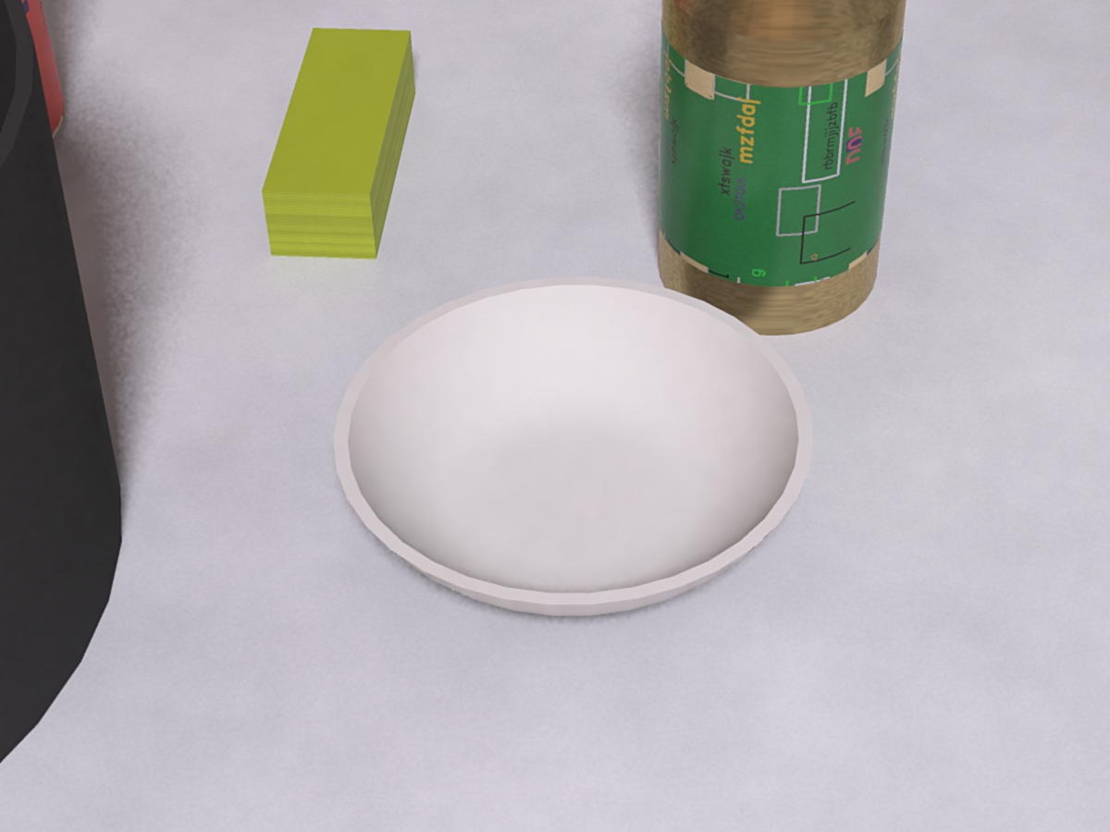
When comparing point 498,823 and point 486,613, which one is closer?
point 498,823

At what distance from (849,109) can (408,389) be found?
0.11 meters

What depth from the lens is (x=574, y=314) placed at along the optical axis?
465 mm

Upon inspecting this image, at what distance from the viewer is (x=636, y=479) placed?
446mm

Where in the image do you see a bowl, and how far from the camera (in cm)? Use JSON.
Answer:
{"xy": [573, 444], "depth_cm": 45.5}

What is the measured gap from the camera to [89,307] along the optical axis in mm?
500

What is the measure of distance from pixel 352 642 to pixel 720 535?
7.9cm

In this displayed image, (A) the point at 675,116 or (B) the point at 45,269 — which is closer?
(B) the point at 45,269

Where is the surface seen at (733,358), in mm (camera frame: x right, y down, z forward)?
(39, -13, 451)

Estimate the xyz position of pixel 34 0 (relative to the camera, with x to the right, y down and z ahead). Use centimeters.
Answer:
(-13.2, -10.6, 52.3)

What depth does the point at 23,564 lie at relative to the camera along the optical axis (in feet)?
1.26

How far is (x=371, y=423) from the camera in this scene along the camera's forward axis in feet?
1.44

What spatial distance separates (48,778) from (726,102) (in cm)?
19.9

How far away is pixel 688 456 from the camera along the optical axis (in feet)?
1.48

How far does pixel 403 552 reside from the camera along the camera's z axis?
0.40 meters

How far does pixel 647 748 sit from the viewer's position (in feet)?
1.30

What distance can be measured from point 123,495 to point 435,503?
0.230ft

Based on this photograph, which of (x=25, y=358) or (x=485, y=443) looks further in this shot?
(x=485, y=443)
